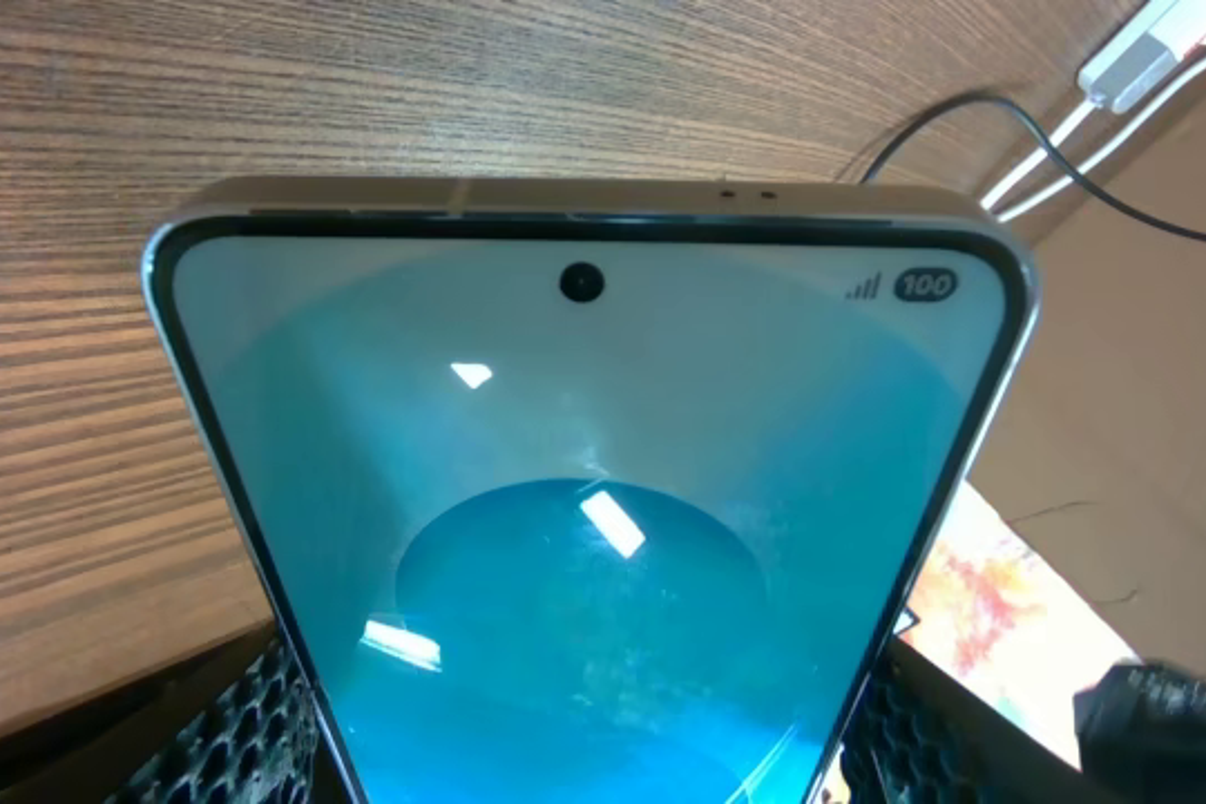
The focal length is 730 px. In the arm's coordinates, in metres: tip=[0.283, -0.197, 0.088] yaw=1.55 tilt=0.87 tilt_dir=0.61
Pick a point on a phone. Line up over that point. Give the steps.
Phone: at (595, 405)
Spot straight below the gripper: (576, 661)
Offset right in the picture ~ 0.011 m
Offset up in the picture ~ 0.043 m
Picture right, in the arm's axes = (cos(yaw), sin(yaw)) = (cos(1.55), sin(1.55)) = (0.021, 1.000)
Picture up, in the arm's axes = (-sin(yaw), cos(yaw)) = (-1.000, 0.021)
Move = offset right * picture right + offset up * picture up = 0.011 * (0.021, 1.000) + 0.043 * (-1.000, 0.021) = (-0.043, 0.012) m
New position = tip + move = (0.283, -0.197) + (-0.043, 0.012) = (0.240, -0.185) m
Length of the move = sqrt((-0.043)**2 + 0.012**2) = 0.045 m
Lined up to begin with (within 0.02 m)? 0.045 >= 0.02, so no
